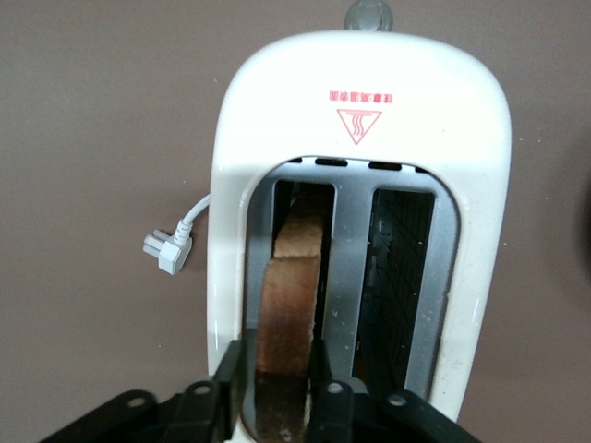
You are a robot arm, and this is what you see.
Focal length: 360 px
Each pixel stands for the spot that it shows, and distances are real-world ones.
point-to-point distance pixel (369,309)–pixel (516,393) = 235mm
point-to-point distance pixel (383,117)–pixel (445,49) = 35mm
point-to-point distance pixel (370,102)–pixel (75,87) = 292mm
